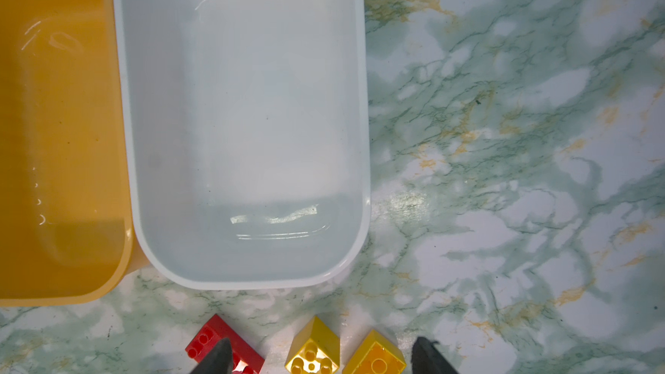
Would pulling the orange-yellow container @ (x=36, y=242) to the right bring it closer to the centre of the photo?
yes

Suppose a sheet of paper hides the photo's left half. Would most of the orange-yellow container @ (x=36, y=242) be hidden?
yes

